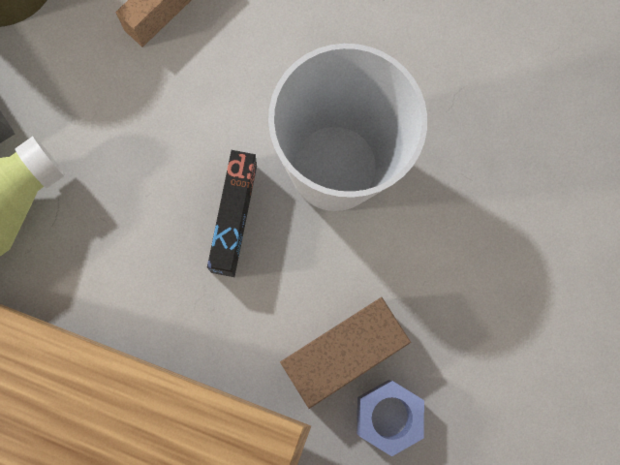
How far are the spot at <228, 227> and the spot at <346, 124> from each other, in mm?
106
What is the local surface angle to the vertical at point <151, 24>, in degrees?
0
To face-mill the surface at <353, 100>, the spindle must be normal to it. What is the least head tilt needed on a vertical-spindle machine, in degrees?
83
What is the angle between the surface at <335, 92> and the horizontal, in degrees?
83
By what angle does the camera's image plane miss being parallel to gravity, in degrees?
81
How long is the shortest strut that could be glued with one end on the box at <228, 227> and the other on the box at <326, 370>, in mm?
60
